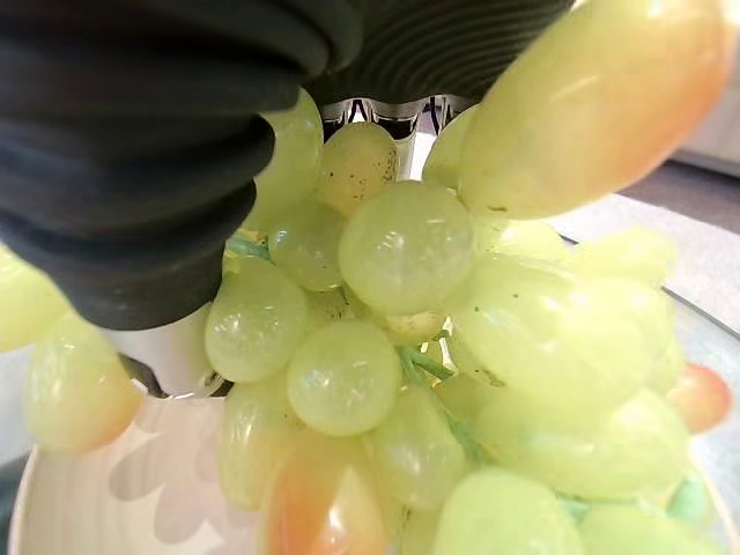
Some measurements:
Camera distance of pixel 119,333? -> 7.1 cm
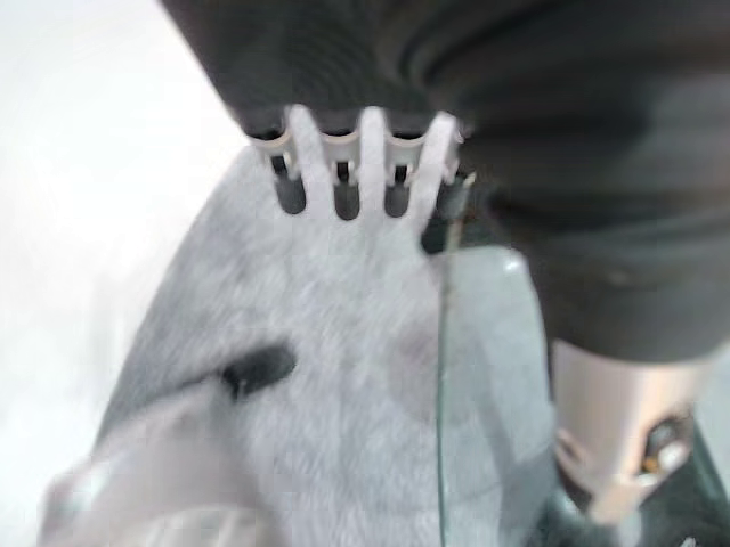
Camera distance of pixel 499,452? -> 28.4 cm
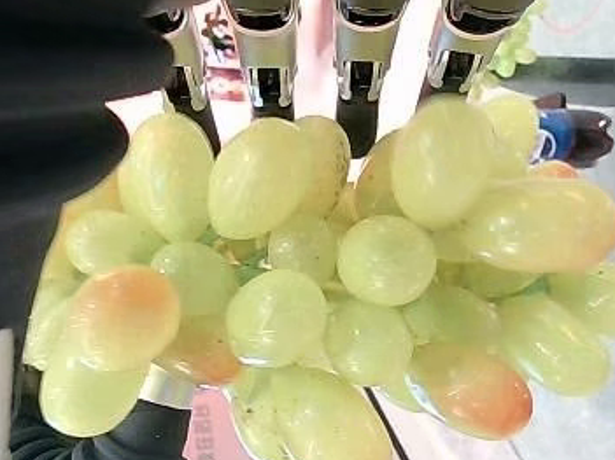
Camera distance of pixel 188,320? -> 10.4 cm
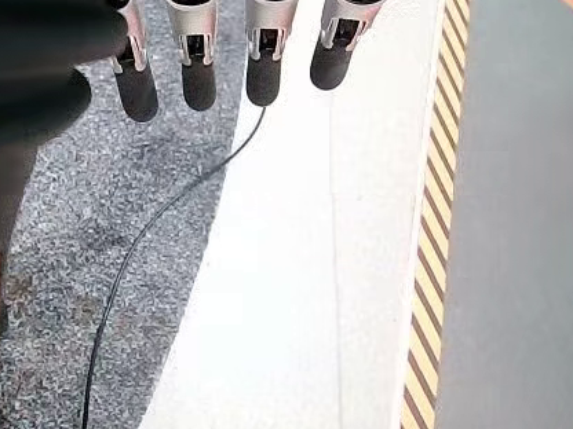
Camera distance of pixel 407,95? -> 96.7 cm
